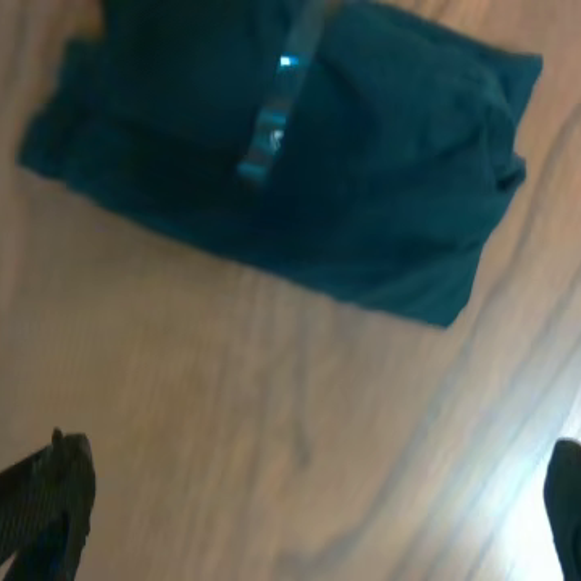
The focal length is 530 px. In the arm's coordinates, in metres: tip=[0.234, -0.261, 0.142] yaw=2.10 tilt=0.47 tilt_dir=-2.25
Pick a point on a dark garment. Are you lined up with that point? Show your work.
Dark garment: at (368, 218)
Going straight down, the gripper lands at: (378, 366)
Offset right in the picture ≈ -0.001 m
Offset up in the picture ≈ 0.063 m
Picture right, in the arm's axes = (cos(yaw), sin(yaw)) = (cos(2.10), sin(2.10)) = (-0.505, 0.863)
Picture up, in the arm's axes = (-sin(yaw), cos(yaw)) = (-0.863, -0.505)
Move = offset right · picture right + offset up · picture up = -0.001 · (-0.505, 0.863) + 0.063 · (-0.863, -0.505) = (-0.054, -0.033) m
Goal = tip + move = (0.234, -0.261) + (-0.054, -0.033) = (0.180, -0.294) m
Distance to move = √((-0.054)² + (-0.033)²) = 0.063 m
Lined up (within 0.02 m)? 0.063 ≥ 0.02, so no
